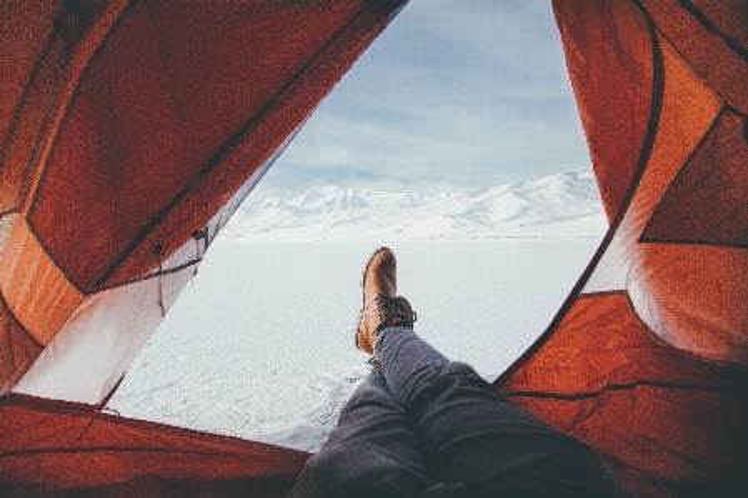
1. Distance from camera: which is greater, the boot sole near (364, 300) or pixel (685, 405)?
boot sole near (364, 300)
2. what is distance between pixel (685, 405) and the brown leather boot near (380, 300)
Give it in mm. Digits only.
676
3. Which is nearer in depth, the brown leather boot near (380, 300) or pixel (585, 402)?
pixel (585, 402)
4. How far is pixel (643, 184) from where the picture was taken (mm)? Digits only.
844
